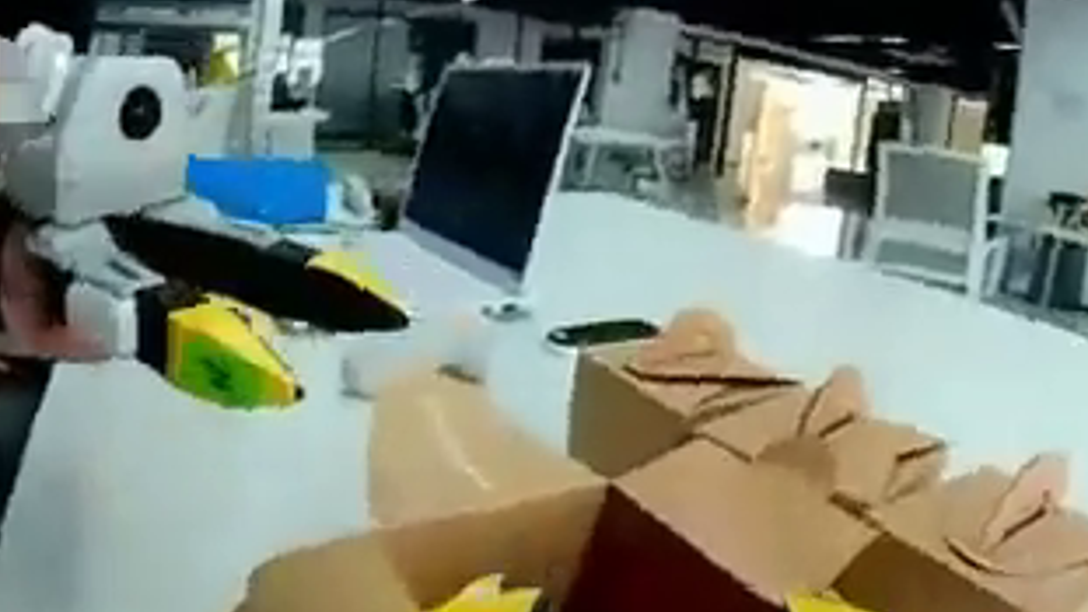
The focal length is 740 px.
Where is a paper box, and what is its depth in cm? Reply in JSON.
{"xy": [648, 393], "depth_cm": 36.9}
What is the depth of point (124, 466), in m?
0.334
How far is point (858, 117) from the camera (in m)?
5.203
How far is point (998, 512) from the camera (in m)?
0.248
